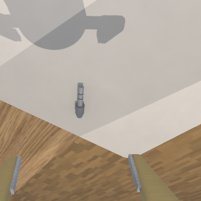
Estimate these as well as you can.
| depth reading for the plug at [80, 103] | 249 millimeters. |
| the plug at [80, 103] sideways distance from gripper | Right 9 millimeters. |
